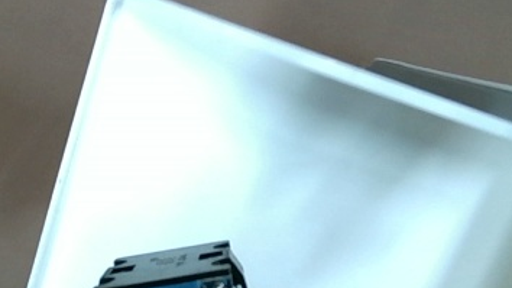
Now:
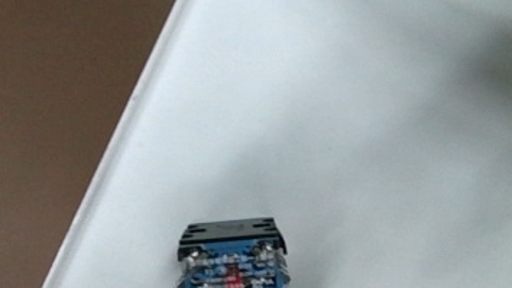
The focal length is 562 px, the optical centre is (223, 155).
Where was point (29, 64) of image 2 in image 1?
out of view
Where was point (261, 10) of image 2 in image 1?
[155, 89]
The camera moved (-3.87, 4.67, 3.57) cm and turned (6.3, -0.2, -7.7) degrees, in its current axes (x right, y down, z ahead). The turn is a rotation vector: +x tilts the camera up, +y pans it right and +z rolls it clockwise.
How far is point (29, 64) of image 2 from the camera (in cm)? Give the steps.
In image 1: out of view, so can't triangulate
Depth by eye ≈ 41.2 cm
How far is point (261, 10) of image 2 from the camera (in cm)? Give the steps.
In image 1: (155, 89)
Lens distortion: small
Corrected for the turn = (155, 89) rotated by (-6.3, 0.2, 7.7) degrees = (163, 143)
Disparity in y = 143 − 10 = 133 px
Pixels from centre = 143 − 155 = -12 px
Depth = (focal length × move down − pixels from centre × move ahead) ÷ disparity = (562 × 4.67 − (-12) × 3.57) ÷ 133 = (2624.54 − (-42.84)) ÷ 133 = 2667.38 ÷ 133 = 20.1 cm
